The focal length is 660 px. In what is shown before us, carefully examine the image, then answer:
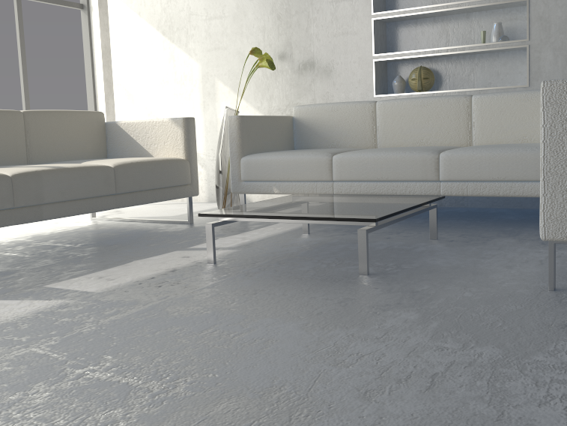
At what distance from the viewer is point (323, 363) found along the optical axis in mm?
1387

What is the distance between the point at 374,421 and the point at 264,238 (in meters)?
2.03

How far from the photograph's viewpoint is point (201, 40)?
4.77 metres

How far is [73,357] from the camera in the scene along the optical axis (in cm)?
150

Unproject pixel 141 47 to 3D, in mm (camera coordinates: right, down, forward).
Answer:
(-1081, -1255, 5060)

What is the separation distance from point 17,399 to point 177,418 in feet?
1.12

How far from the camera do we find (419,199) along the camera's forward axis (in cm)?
272

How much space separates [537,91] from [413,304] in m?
2.09

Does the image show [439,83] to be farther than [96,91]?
No

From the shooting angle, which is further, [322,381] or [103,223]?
[103,223]

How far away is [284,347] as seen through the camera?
150 centimetres

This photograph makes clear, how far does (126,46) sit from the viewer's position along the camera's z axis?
513 cm

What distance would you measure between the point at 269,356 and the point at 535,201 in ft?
9.02

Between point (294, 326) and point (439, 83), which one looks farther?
point (439, 83)

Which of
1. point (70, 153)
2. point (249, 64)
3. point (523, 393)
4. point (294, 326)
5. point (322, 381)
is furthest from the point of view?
point (249, 64)

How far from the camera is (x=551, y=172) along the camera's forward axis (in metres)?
1.79

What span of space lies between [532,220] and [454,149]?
576 millimetres

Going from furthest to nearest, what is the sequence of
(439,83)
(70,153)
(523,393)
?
1. (439,83)
2. (70,153)
3. (523,393)

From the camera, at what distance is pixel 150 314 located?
1.84m

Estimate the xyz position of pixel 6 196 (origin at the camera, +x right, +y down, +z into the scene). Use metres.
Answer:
(-1.10, -0.07, 2.67)

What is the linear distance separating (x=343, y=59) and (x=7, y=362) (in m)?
3.20

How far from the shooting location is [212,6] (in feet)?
15.4

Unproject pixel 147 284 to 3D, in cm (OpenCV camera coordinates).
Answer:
(-45, 24, 222)
